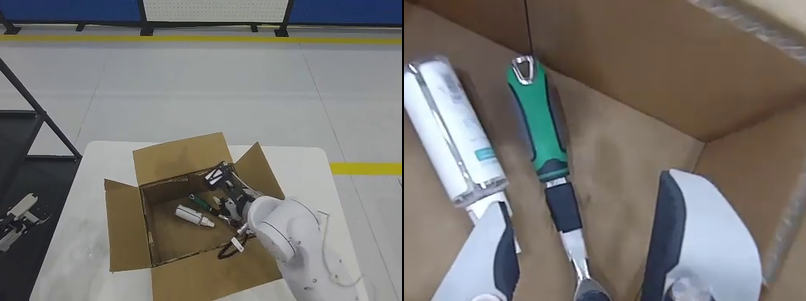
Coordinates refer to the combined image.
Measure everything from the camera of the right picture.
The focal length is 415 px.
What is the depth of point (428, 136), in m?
0.266
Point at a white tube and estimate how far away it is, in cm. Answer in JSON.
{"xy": [456, 139], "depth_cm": 26.4}
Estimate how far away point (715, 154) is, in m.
0.275
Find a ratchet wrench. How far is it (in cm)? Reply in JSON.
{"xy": [546, 139], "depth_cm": 27.6}
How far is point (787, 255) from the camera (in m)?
0.173
